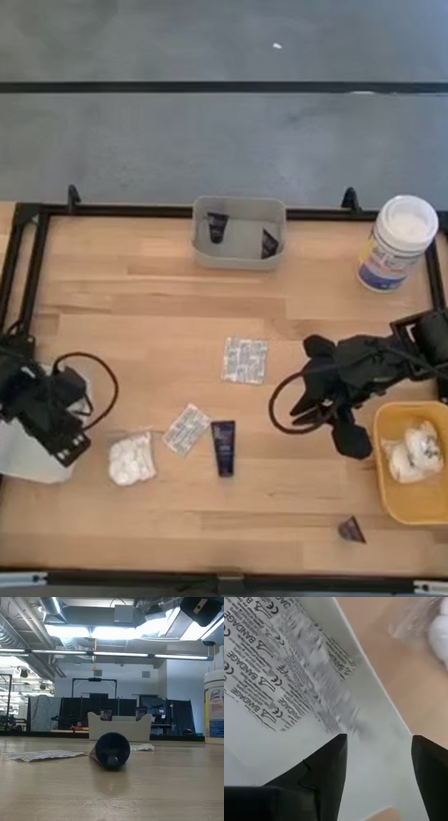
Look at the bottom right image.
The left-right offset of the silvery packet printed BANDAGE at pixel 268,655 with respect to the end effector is 7.3 centimeters left.
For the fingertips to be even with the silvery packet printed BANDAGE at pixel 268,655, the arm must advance 6.1 centimeters.
